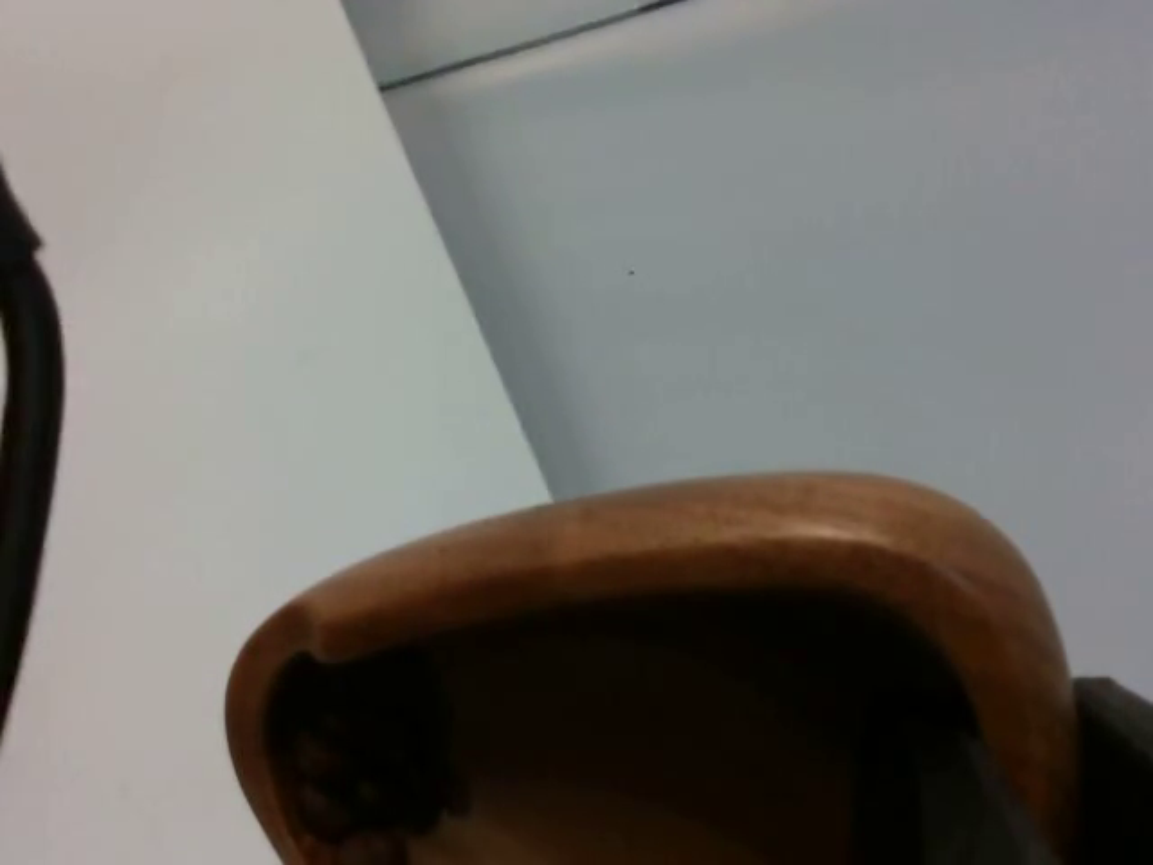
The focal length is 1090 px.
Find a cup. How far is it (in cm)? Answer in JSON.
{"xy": [667, 683], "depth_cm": 13.0}
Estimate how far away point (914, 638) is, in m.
0.110
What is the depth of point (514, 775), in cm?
13.8
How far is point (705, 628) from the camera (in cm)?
12.6
